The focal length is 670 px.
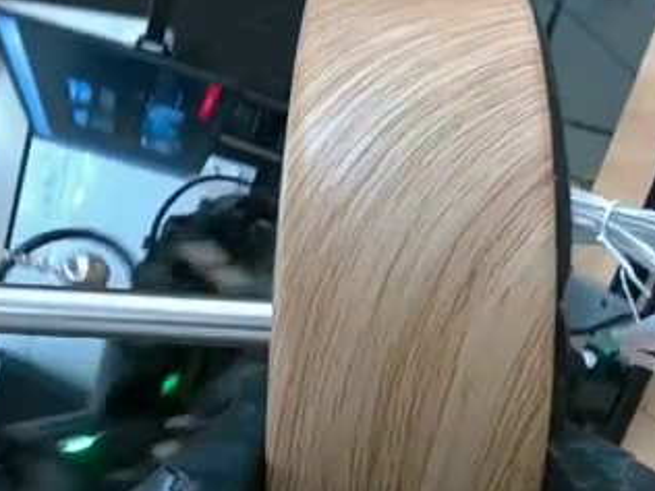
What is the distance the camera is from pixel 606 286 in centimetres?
66.2

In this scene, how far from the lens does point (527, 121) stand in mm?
82

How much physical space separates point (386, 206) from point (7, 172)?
2992mm

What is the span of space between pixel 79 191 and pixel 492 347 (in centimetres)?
275.4

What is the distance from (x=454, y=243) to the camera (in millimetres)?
77

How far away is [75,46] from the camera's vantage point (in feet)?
2.89

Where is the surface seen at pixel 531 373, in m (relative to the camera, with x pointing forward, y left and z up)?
(0.075, -0.023, -0.015)

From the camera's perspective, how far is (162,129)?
1050 mm

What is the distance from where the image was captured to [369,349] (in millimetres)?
76

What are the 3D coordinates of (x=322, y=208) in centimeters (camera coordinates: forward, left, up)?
(7.9, 0.1, 0.4)

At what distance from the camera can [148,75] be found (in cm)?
91.8

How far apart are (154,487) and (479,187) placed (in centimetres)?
4.9

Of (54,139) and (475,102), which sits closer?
(475,102)

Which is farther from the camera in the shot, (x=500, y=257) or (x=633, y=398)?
(x=633, y=398)

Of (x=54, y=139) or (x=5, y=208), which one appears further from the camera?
(x=5, y=208)

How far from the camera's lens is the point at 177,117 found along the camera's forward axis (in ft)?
3.32
